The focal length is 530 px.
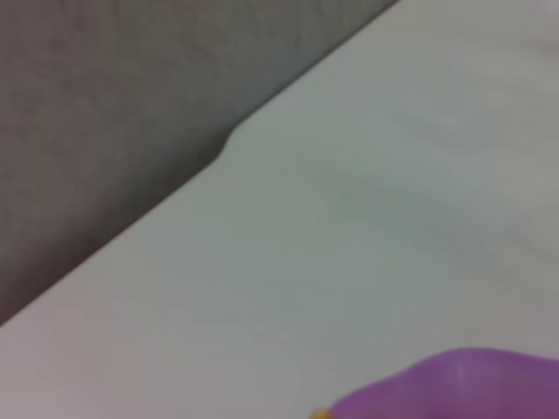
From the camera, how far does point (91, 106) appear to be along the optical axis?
463 millimetres

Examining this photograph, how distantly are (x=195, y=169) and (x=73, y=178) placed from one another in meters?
0.125

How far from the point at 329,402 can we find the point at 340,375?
1.7 cm

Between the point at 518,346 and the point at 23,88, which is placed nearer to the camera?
the point at 518,346

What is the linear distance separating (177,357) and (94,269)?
0.468ft

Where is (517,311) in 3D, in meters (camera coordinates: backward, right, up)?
(-0.317, 0.144, -0.059)

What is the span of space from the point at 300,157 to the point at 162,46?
15.9cm

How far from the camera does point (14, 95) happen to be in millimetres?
421

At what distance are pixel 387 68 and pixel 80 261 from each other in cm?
36.0

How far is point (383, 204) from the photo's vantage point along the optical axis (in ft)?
1.353

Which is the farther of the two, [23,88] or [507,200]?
[23,88]

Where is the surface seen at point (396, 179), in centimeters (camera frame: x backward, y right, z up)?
(-42.8, 9.8, 2.6)

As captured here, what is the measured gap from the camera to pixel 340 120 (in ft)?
1.671

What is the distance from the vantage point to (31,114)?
434 millimetres

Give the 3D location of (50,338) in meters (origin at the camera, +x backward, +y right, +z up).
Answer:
(-0.426, -0.177, -0.100)

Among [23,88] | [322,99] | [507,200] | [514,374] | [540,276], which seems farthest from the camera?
[322,99]

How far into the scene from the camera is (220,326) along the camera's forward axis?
0.379 m

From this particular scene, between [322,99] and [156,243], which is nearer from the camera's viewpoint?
[156,243]

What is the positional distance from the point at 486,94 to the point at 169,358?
341 millimetres

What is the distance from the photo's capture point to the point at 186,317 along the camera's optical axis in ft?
1.298

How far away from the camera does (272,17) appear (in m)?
0.545

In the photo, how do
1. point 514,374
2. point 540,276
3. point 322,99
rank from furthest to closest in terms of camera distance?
point 322,99 → point 540,276 → point 514,374

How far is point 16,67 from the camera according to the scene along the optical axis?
0.413 m
